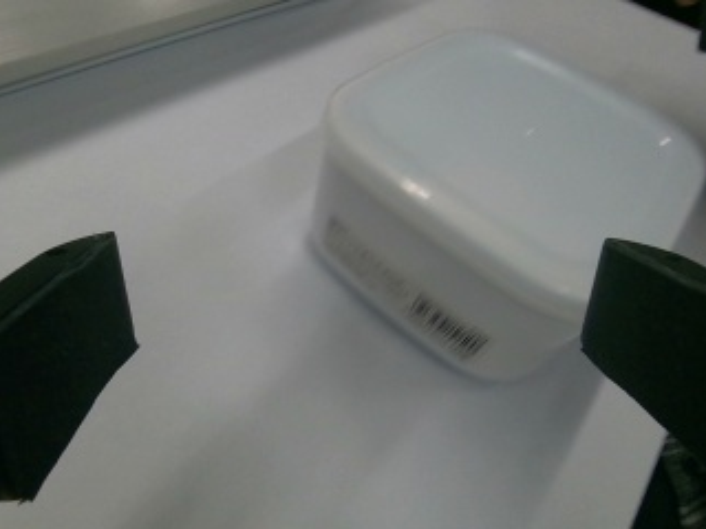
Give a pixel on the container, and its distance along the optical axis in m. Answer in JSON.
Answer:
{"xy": [506, 188], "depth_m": 0.151}

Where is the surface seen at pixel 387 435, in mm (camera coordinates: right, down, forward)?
(11, 56, 158)

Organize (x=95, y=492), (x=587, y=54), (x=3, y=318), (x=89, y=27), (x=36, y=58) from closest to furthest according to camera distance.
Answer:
(x=3, y=318)
(x=95, y=492)
(x=36, y=58)
(x=89, y=27)
(x=587, y=54)

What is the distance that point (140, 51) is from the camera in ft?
0.83

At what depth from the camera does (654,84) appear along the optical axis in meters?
0.37

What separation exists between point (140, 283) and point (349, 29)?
0.23 metres

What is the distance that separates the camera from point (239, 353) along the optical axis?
163 millimetres

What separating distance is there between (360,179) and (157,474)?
107 mm

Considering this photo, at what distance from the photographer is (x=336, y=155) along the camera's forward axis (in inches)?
6.05

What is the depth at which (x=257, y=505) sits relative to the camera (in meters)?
0.14

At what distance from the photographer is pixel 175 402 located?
0.15 metres

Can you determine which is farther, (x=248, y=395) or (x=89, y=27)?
(x=89, y=27)

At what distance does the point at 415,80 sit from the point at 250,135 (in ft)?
0.31

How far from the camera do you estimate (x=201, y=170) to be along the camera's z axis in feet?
0.69

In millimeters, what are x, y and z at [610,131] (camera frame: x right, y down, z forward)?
(96, -50, 184)

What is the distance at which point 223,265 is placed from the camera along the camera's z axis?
0.18 metres

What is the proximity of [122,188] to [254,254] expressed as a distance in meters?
0.06
